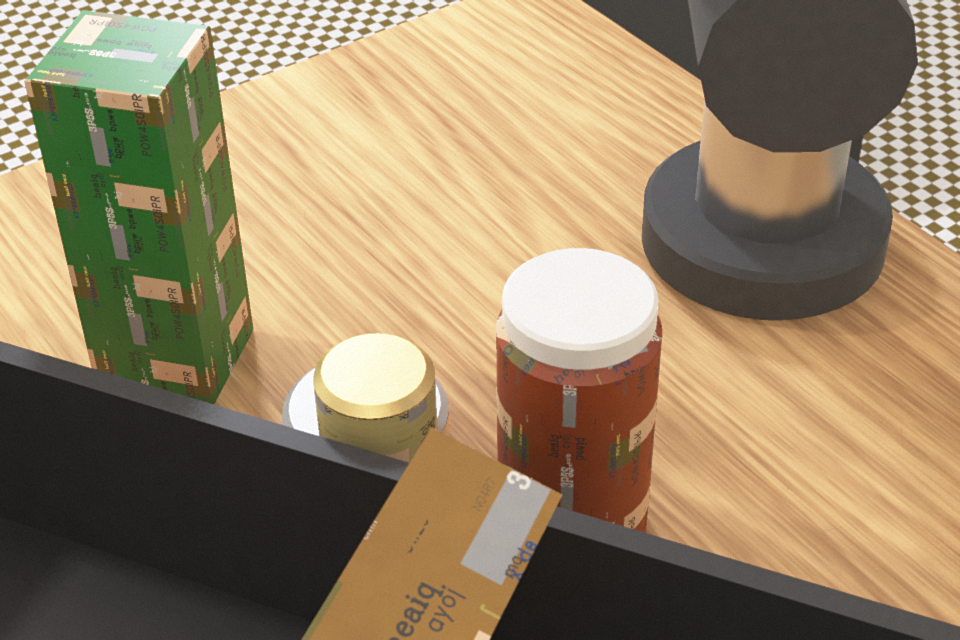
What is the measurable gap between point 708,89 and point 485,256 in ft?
0.644

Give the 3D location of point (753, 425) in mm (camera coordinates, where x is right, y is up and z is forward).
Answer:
(145, -56, 865)

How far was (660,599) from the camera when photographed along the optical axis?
0.657m

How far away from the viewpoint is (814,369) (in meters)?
0.897

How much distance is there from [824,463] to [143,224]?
1.201 feet

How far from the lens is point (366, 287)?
0.954 metres

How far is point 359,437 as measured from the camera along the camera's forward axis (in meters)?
0.697

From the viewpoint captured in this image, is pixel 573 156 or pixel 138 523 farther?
pixel 573 156

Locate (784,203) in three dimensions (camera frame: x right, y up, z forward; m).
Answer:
(0.169, 0.065, 0.905)

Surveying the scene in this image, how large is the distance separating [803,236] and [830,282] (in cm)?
3.2

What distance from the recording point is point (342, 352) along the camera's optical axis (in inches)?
28.11

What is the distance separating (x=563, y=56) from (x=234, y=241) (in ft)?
1.161

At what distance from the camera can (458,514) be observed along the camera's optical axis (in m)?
0.572

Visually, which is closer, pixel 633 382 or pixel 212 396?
pixel 633 382

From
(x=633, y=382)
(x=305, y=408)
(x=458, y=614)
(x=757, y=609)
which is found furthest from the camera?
(x=305, y=408)

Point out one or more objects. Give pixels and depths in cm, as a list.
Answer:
- jar (581, 381): 69.9 cm

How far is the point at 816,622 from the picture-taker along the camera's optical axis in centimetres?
62.9

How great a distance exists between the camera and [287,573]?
29.57 inches
